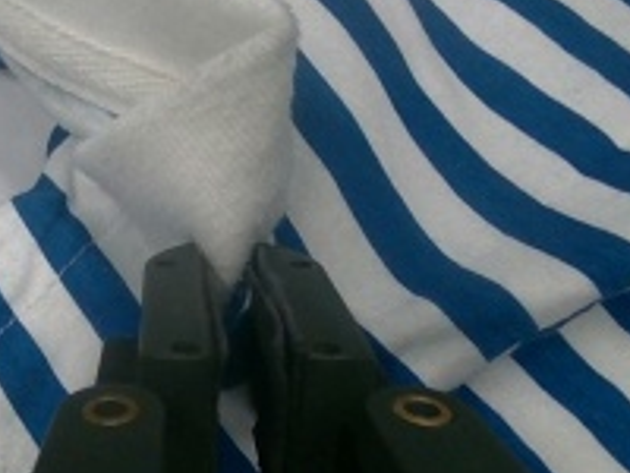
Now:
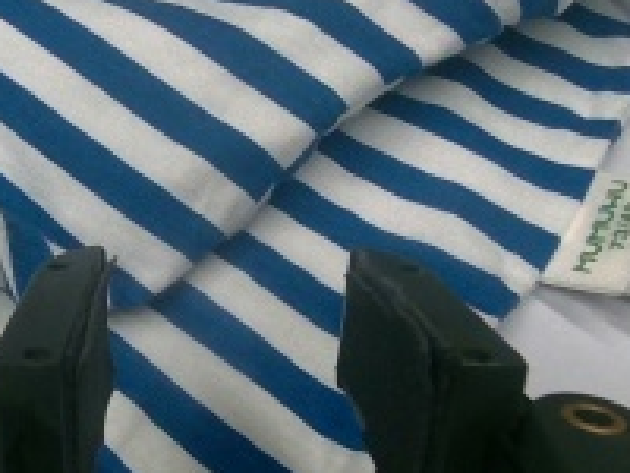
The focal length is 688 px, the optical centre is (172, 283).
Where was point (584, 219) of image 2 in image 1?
out of view
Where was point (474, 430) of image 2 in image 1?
on the gripper
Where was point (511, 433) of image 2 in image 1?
on the gripper
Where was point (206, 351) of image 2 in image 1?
out of view
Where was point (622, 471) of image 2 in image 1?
on the gripper
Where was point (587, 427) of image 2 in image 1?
on the gripper
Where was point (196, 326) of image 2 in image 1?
out of view
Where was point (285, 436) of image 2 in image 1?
out of view
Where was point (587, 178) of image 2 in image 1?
out of view
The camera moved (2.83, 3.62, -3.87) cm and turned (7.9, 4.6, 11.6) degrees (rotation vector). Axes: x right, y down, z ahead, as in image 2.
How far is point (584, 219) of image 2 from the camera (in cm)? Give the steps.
In image 1: out of view, so can't triangulate
Depth ≈ 14.7 cm
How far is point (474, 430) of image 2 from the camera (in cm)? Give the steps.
In image 1: it moves with the camera, so can't triangulate
Depth ≈ 7.1 cm
